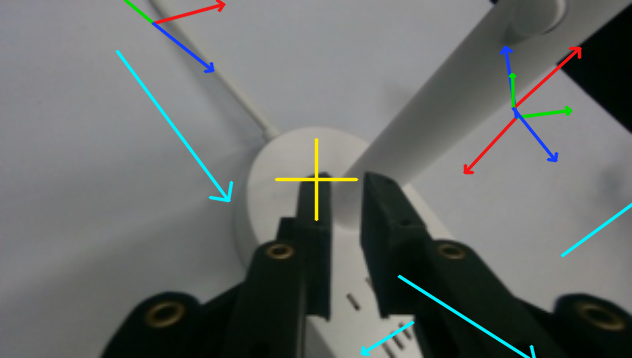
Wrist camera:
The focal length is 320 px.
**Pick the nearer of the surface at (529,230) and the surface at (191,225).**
the surface at (191,225)

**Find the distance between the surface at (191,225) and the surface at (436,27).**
38.2 centimeters

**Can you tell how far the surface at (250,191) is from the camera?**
14.6 centimeters

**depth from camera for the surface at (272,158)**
15.9 centimeters

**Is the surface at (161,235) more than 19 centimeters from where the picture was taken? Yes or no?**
no

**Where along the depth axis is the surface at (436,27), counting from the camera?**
39.7 centimeters

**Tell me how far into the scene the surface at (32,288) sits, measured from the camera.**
12.1 centimeters

